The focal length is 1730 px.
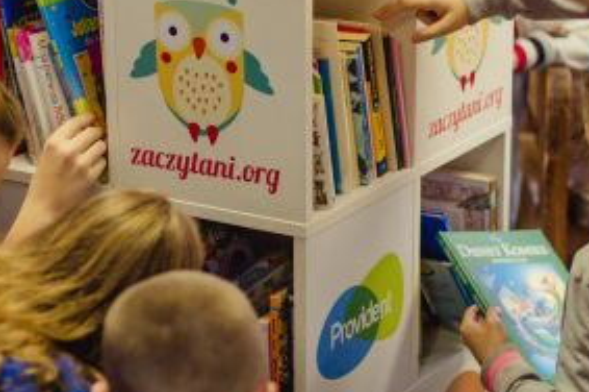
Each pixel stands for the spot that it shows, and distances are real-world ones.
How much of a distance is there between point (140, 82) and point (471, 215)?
2.12 feet

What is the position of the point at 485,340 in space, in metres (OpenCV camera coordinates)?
(0.27, 0.20, 2.43)

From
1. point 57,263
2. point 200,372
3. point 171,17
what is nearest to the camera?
point 200,372

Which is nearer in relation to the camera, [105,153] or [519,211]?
[105,153]

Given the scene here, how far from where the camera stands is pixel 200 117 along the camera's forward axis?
7.49 feet

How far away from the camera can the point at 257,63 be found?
2210 millimetres

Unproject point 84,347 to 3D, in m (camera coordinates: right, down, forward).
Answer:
(-0.22, 0.16, 1.80)

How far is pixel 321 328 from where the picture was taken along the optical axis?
7.74ft

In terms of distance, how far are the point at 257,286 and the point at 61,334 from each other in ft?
2.16

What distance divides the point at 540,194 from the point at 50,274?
198cm

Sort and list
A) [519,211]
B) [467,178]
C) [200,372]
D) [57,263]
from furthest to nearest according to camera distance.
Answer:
[519,211]
[467,178]
[57,263]
[200,372]

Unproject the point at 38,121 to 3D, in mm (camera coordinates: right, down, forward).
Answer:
(-365, -105, 2449)

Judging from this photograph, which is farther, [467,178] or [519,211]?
[519,211]

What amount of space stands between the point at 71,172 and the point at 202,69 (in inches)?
9.1

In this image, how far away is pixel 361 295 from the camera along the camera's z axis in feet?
7.99

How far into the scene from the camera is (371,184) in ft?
7.90

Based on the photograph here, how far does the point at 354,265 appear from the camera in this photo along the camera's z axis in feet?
7.89

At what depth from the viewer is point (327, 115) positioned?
229 centimetres

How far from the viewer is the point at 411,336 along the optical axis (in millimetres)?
2596

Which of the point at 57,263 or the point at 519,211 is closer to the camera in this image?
the point at 57,263

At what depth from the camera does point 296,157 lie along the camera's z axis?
2.23 m

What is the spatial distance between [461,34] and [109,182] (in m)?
0.57

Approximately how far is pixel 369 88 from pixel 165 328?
923 mm
